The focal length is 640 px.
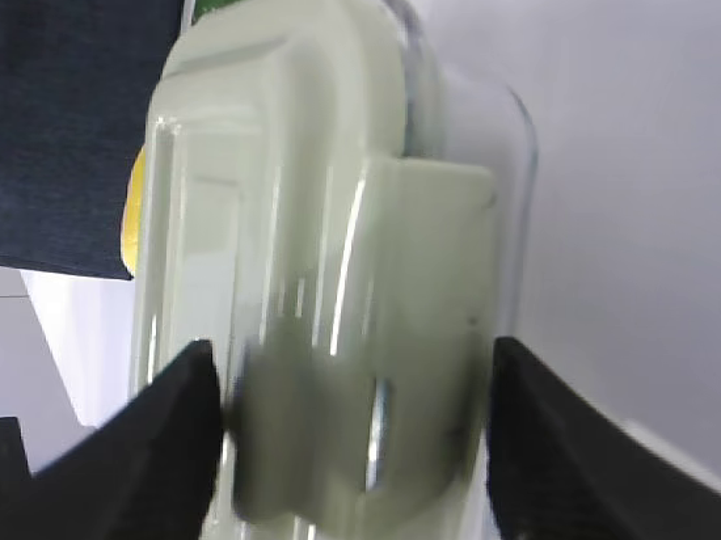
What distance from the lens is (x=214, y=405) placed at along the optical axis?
10.2 centimetres

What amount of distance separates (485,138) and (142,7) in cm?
23.5

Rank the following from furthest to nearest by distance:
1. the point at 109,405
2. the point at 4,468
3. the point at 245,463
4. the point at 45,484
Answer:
the point at 4,468 → the point at 109,405 → the point at 245,463 → the point at 45,484

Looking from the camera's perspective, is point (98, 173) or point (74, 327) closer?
point (98, 173)

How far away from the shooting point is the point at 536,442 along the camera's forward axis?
89 mm

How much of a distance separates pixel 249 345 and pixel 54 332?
0.479 m

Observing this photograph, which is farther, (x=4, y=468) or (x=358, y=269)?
(x=4, y=468)

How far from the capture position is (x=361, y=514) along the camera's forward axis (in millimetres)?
99

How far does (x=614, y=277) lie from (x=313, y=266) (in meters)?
0.055

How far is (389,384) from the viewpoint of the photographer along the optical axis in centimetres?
9.6

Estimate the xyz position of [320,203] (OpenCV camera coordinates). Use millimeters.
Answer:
(-6, -10, 96)

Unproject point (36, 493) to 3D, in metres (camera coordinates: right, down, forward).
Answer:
(-0.036, 0.025, 0.073)

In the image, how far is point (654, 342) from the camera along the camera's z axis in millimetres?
109

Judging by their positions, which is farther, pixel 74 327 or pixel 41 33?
pixel 74 327

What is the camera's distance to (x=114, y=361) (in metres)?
0.384

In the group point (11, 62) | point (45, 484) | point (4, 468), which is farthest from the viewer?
point (4, 468)

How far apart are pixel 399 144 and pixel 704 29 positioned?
0.177 ft

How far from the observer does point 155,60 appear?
1.042 ft

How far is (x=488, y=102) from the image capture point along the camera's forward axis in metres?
0.138

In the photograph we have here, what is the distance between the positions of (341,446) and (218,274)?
0.042m

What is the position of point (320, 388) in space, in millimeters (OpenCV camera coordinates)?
(-6, 18, 98)

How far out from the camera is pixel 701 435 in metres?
0.103

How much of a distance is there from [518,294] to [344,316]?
0.053m
